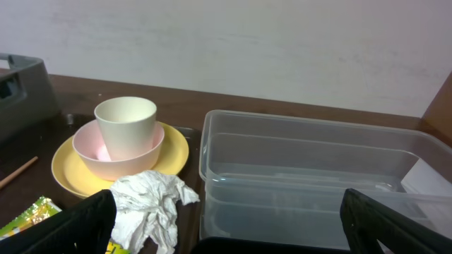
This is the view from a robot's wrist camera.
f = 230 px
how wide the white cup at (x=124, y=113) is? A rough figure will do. About 3 inches.
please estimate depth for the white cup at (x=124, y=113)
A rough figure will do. 13 inches, roughly.
